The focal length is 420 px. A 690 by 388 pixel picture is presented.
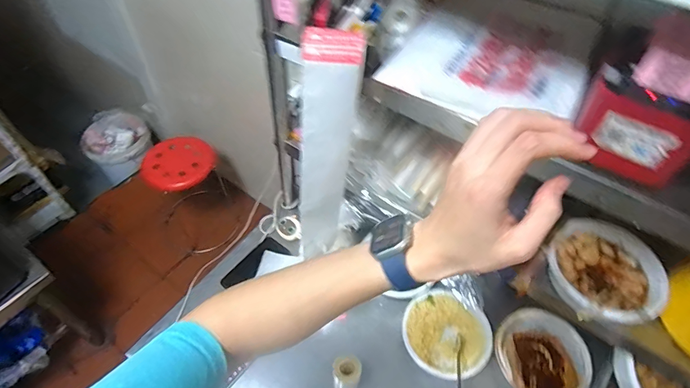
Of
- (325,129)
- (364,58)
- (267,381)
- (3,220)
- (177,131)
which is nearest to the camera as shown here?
(364,58)

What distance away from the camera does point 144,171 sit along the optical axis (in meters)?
1.648

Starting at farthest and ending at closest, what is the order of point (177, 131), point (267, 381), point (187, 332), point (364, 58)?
1. point (177, 131)
2. point (267, 381)
3. point (364, 58)
4. point (187, 332)

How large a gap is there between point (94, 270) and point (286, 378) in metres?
1.387

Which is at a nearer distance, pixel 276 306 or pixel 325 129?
pixel 276 306

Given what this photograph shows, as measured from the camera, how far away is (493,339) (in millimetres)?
795

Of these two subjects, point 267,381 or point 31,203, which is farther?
point 31,203

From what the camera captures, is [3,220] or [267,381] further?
[3,220]

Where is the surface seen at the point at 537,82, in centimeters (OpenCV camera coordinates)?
(26.1, -15.1, 56.8)

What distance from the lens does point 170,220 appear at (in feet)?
6.262

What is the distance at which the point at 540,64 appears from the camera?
0.592 m

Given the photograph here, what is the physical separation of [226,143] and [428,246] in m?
1.915

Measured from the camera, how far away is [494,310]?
894 mm

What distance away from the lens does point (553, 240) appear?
2.212 ft

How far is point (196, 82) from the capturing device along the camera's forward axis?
2037 millimetres

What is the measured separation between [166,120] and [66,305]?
95.1cm

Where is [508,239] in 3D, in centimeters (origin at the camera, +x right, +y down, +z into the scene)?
(11.5, 3.2, 29.6)

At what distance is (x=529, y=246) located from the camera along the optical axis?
29.1 centimetres

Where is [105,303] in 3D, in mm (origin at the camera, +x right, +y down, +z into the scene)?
(-1005, 460, 1757)

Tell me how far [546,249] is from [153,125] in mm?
1974

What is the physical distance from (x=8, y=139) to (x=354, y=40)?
169.1 centimetres

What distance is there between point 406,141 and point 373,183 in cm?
10.0

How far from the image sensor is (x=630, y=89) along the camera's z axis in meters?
0.451
